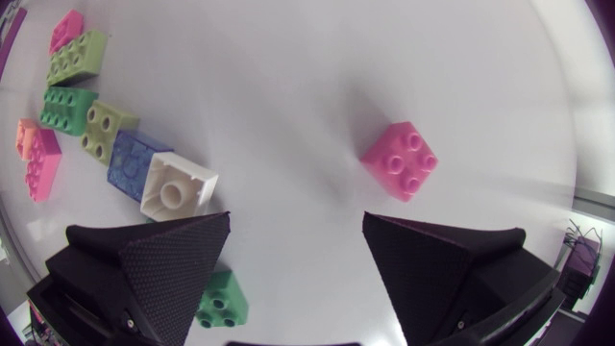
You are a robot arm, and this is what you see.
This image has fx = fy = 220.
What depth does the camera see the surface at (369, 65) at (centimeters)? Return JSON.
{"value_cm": 11.6}
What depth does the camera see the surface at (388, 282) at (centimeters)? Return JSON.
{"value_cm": 8.2}
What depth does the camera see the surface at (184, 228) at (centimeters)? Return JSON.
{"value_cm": 6.9}
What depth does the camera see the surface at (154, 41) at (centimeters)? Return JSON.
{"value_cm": 10.1}
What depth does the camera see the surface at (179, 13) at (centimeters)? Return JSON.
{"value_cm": 10.1}
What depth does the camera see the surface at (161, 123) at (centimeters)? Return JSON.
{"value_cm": 10.7}
